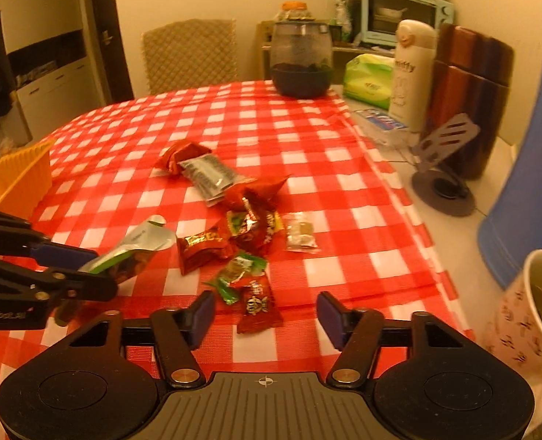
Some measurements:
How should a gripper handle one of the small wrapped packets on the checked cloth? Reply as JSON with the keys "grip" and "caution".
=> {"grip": "light pinch", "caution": "avoid crushing or tearing the wrapper"}
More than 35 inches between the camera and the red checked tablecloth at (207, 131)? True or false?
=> false
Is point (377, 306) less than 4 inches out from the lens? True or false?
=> false
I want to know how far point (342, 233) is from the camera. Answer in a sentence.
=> The image puts point (342, 233) at a depth of 9.2 inches.
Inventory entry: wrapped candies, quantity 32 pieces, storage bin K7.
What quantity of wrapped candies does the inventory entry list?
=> 32 pieces
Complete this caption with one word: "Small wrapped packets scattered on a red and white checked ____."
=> Tablecloth
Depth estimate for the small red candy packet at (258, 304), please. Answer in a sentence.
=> From the viewpoint of this photo, the small red candy packet at (258, 304) is 6.6 inches away.
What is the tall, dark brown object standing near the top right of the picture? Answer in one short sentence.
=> It is a brown cylindrical container that looks like a thermos.
